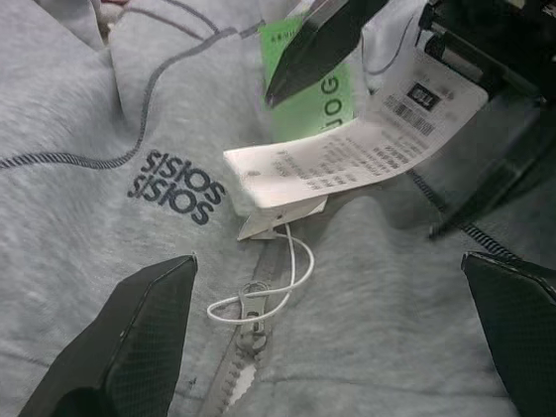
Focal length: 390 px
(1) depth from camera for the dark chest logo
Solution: 14.9 cm
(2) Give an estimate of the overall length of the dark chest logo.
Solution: 3.3 cm
